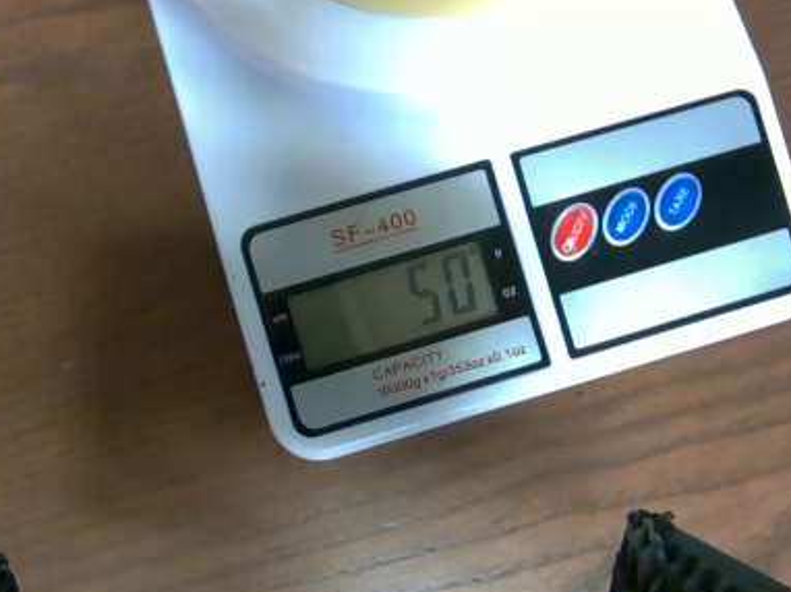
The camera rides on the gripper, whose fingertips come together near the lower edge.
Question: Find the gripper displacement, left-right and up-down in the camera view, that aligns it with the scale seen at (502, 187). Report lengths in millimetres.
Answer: right by 50 millimeters / up by 30 millimeters

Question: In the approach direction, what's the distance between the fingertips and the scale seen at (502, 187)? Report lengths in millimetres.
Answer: 103 millimeters

